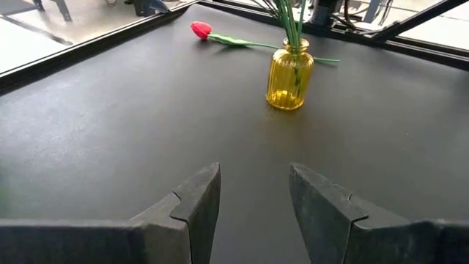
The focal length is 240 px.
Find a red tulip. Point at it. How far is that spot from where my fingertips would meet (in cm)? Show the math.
Where the fingertips would meet: at (258, 175), depth ≈ 11.0 cm
Red tulip: at (201, 29), depth ≈ 53.3 cm
Forward = object depth − fingertip depth = 53.3 − 11.0 = 42.3 cm
Right of the fingertips ≈ -8.9 cm
Down from the fingertips ≈ -25.4 cm
Distance = √(forward² + right² + down²) = √(42.3² + (-8.9)² + (-25.4)²) = 50.1 cm
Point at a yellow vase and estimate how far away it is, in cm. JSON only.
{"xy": [290, 75], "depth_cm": 33.3}
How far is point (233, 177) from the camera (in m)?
0.275
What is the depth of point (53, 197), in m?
0.248
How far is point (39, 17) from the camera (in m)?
3.060
